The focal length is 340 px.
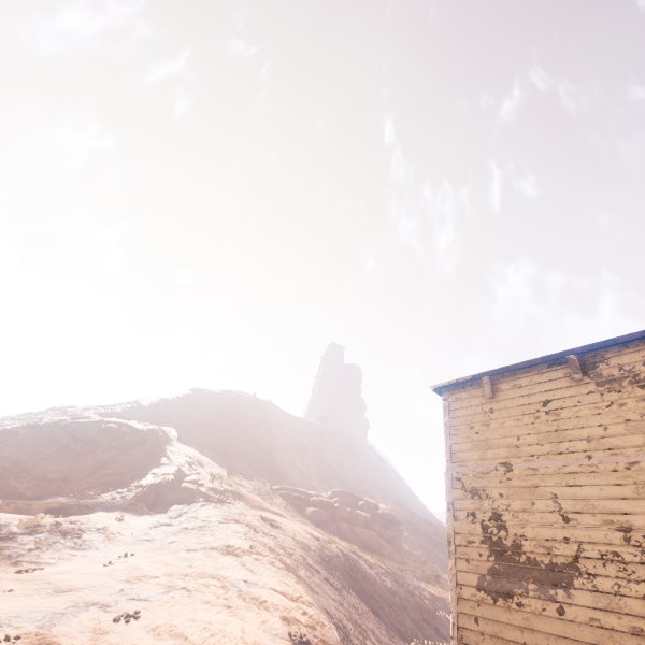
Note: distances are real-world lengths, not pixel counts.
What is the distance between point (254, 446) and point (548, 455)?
130 feet

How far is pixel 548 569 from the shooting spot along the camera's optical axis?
18.9 ft

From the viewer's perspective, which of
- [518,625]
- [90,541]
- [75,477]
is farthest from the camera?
[75,477]

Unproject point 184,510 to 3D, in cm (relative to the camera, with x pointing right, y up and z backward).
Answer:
(-832, -1137, -2047)

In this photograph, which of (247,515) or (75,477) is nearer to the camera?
(247,515)

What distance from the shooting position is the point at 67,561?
546 inches

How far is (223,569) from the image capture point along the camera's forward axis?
13.5 meters

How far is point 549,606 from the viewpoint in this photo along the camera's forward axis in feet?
18.1

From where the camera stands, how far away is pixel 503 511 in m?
6.68

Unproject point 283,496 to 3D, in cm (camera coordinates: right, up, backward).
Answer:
(-363, -1612, -3146)

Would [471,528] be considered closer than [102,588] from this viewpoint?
Yes

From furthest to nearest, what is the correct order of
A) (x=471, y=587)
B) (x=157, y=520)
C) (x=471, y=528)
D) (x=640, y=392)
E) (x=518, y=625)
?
(x=157, y=520) > (x=471, y=528) > (x=471, y=587) > (x=640, y=392) > (x=518, y=625)

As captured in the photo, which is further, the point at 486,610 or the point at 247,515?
the point at 247,515

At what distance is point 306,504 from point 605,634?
28.9 meters

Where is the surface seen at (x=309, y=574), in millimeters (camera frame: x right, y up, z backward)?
(-639, -11877, -15964)

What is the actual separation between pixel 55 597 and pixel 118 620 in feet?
9.38

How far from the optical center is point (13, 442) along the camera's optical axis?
25.3 meters

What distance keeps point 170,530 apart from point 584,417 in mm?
19345

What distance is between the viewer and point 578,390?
6767 millimetres

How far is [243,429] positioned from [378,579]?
27.0 metres

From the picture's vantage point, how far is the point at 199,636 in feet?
28.6

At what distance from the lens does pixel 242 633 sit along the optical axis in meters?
9.41

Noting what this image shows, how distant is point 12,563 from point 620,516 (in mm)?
19797
